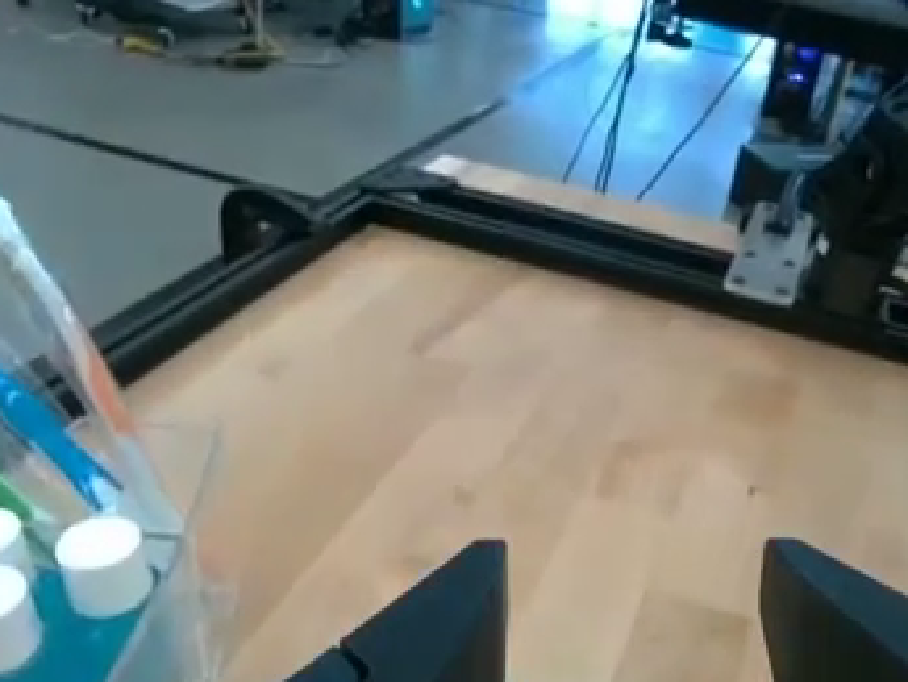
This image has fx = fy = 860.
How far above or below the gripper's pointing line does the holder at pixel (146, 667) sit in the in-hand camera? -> Estimate: 9.8 centimetres down.
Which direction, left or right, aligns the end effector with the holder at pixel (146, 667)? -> left
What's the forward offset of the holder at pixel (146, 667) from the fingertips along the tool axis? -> The holder at pixel (146, 667): 11.2 centimetres.
